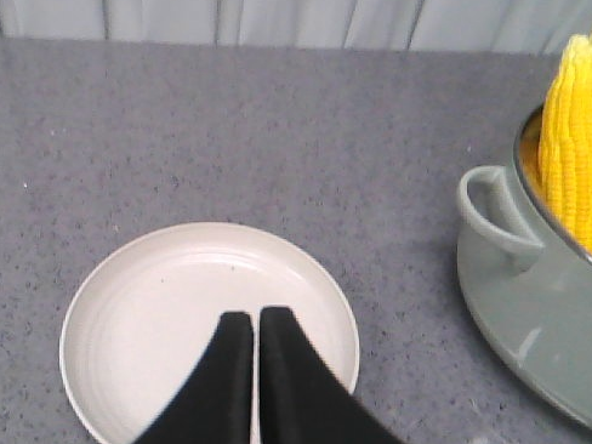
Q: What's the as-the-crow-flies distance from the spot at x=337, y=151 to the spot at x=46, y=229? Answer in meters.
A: 0.280 m.
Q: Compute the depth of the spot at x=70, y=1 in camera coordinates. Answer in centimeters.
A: 65.1 cm.
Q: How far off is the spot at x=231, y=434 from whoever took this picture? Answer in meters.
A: 0.076 m.
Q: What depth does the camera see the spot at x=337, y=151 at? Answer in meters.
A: 0.596 m.
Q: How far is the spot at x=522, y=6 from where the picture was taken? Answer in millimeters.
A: 746 mm.
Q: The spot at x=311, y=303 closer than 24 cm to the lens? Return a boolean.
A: False
